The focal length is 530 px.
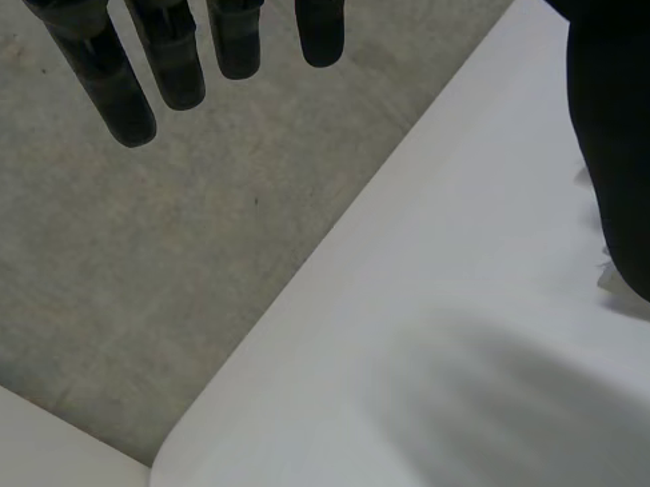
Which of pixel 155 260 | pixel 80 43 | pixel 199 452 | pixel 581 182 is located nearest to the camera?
pixel 80 43

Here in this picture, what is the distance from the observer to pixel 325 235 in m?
0.702

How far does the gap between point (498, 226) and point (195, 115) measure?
0.409 metres

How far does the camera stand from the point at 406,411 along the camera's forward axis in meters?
0.322

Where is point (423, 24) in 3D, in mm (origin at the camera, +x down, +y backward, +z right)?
(-291, -697, 131)

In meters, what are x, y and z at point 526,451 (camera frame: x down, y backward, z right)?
(0.097, -0.238, 0.093)

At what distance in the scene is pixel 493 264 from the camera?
35.1 centimetres

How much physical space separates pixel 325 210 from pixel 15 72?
0.387 m

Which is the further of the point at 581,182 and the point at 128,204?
the point at 128,204

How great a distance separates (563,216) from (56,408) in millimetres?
618

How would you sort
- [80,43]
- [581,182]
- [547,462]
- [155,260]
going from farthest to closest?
1. [155,260]
2. [581,182]
3. [547,462]
4. [80,43]

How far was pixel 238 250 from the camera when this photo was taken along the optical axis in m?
0.676

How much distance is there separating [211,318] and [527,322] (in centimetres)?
47.1

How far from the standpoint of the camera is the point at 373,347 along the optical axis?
15.90 inches

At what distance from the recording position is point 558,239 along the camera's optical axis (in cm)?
31.7

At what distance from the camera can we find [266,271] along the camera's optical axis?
0.690 meters

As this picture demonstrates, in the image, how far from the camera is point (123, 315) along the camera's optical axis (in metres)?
0.650

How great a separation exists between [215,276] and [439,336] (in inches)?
15.45

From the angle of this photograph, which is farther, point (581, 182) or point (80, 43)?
point (581, 182)

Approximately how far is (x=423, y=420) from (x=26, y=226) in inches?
20.36

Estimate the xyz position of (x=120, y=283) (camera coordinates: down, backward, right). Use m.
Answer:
(0.049, -0.643, -0.249)

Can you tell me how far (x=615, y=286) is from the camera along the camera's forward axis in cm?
26.0

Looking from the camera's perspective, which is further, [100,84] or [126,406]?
[126,406]
